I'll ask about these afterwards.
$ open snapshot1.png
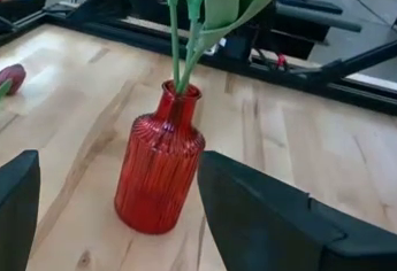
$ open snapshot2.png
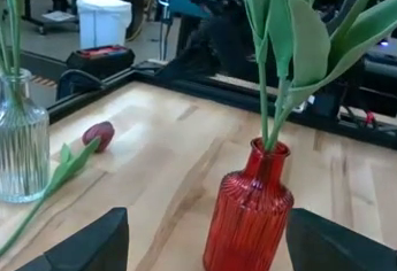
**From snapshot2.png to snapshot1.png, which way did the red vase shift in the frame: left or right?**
left

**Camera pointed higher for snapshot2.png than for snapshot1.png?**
yes

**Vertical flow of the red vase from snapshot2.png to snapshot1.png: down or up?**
up

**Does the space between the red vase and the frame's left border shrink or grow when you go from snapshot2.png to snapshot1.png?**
shrink

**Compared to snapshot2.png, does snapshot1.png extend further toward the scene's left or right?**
right

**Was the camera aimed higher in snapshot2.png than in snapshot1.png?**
yes

